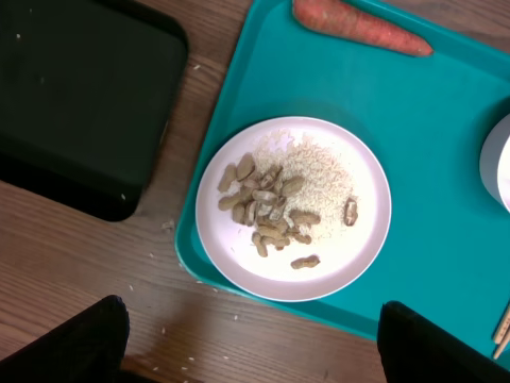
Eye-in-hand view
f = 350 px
Input: What planar nudge makes the fingers point straight at the carrot, in centimeters? Answer in JSON. Count right and down as positive.
Output: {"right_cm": 6.0, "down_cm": -7.8}
Input: Exercise: find the lateral displacement from the fingertips to the white plate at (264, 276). Answer in centimeters. Answer in JSON. Use signs: + is right.
Output: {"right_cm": 1.0}
Input: Along the gripper's forward direction, how far do the fingertips have left to the white plate, in centimeters? Answer in JSON.
Output: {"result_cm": 21.8}
Input: I need the approach-axis distance from the fingertips to the carrot. Answer in centimeters. Answer in JSON.
Output: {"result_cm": 24.2}
